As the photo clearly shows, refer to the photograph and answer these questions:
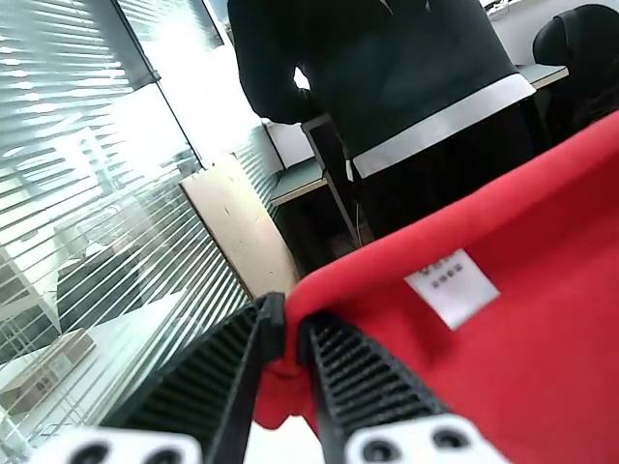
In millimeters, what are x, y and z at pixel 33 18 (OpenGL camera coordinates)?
(-673, 519, -1060)

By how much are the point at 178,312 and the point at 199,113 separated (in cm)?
92.2

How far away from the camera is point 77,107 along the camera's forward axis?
108.8 centimetres

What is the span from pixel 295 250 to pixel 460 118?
1.365 metres

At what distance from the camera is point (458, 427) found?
0.075 m

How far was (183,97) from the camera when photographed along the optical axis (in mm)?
1648

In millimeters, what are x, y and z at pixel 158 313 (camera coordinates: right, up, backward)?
(-362, -196, -1048)

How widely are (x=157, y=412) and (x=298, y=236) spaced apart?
220.7cm

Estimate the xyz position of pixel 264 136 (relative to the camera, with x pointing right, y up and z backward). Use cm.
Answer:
(-25.1, 53.1, -243.8)

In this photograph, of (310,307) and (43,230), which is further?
(43,230)

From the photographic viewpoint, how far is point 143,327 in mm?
982

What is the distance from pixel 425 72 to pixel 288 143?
1706mm

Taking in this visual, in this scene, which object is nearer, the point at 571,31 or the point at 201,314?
the point at 201,314

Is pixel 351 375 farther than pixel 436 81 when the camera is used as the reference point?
No

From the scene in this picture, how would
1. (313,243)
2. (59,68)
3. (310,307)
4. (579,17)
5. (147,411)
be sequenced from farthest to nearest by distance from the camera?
(313,243) > (579,17) > (59,68) > (310,307) > (147,411)

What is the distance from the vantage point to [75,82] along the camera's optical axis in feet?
3.674

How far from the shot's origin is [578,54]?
178.0 centimetres

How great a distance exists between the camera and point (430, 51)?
0.905 metres

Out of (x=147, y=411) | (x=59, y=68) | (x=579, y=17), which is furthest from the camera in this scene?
(x=579, y=17)

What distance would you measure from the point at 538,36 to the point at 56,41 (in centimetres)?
179.7

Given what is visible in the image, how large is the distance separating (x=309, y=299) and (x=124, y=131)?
4.106ft

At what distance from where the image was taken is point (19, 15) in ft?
3.342

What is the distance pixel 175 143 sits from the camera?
146.7cm
